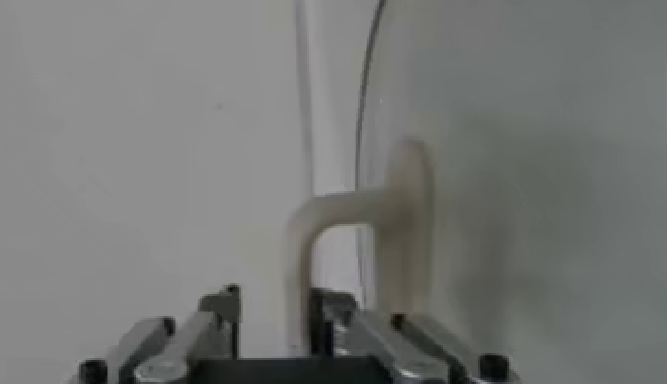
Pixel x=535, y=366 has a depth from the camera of 20.4 cm.
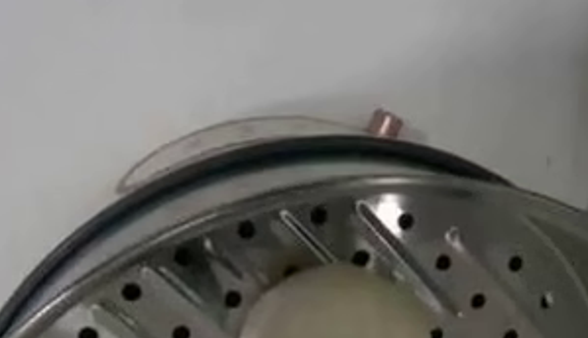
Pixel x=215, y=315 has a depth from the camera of 24.3 cm.
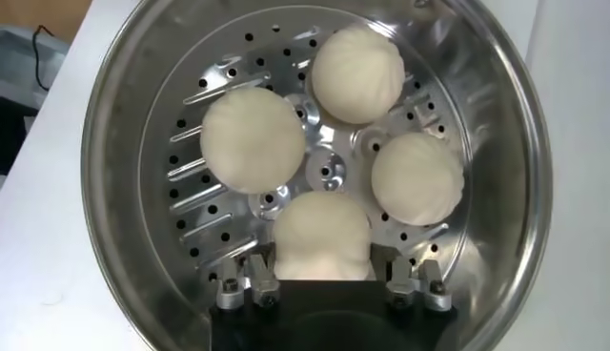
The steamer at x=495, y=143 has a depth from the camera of 25.0 cm.
